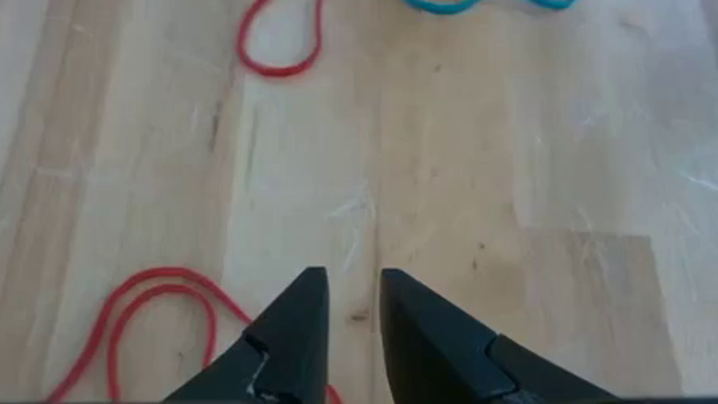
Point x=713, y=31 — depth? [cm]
21.6 centimetres

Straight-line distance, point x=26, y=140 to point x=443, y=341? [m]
0.146 metres

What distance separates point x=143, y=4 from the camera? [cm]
18.3 centimetres

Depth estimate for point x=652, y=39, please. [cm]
20.9 centimetres

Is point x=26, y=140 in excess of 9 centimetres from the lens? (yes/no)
yes

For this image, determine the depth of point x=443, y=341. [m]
0.075 metres

